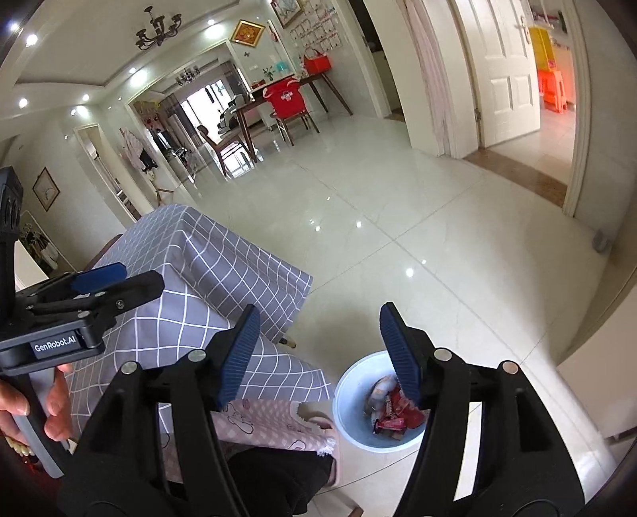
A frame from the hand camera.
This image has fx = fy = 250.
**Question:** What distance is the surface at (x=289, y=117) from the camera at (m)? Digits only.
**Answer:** 2.631

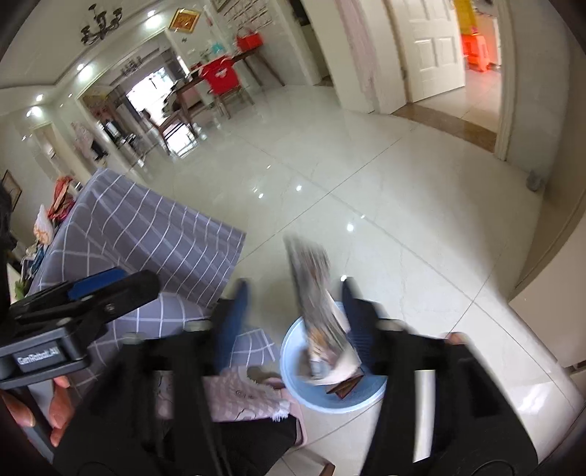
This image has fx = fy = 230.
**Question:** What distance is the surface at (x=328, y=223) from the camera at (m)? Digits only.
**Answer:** 0.951

